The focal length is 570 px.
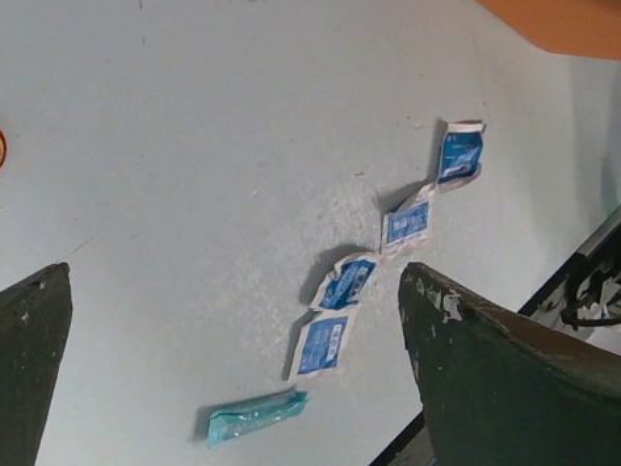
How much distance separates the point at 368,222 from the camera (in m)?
0.37

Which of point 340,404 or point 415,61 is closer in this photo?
point 415,61

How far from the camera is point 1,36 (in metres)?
0.19

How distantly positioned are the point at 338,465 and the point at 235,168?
0.27m

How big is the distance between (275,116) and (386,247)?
0.14 meters

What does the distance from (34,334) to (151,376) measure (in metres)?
0.19

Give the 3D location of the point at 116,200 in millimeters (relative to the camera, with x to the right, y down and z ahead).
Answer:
(-88, -15, 247)

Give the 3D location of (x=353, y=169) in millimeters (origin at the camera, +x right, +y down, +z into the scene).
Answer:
(25, -38, 342)

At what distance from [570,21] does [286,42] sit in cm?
17.4

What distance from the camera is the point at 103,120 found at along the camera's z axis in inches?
9.08

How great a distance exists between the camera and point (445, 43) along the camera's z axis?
357 mm

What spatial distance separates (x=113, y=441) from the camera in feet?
0.96

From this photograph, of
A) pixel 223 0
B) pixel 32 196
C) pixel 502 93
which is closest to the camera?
pixel 32 196

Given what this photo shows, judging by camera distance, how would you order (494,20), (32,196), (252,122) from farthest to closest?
(494,20)
(252,122)
(32,196)

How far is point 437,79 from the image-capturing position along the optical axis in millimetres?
363

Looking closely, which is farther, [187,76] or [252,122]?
[252,122]

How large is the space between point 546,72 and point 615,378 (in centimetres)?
41.4

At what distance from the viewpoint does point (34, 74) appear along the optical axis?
20.6cm

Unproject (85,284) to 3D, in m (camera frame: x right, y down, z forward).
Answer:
(-0.104, 0.024, 0.252)

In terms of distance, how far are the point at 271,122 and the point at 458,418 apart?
0.667 feet

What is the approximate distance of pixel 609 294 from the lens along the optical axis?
62.7 centimetres

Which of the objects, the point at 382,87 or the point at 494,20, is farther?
the point at 494,20

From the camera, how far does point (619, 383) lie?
0.08m
